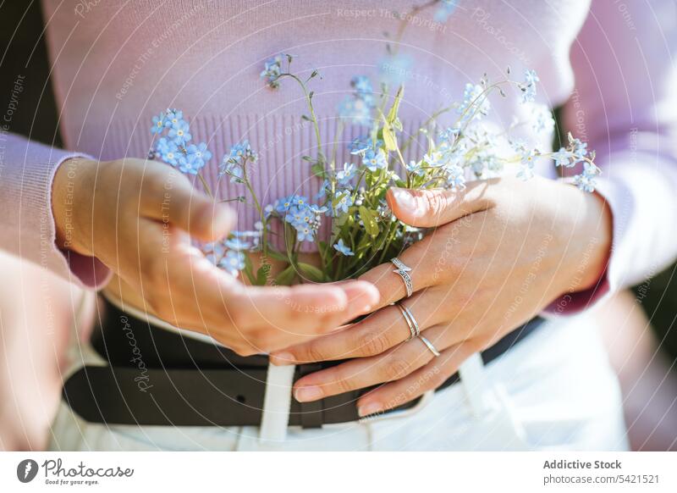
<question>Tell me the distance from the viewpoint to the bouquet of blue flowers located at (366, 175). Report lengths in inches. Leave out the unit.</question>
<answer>15.5</answer>
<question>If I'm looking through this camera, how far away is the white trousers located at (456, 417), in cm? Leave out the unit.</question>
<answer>44.8</answer>
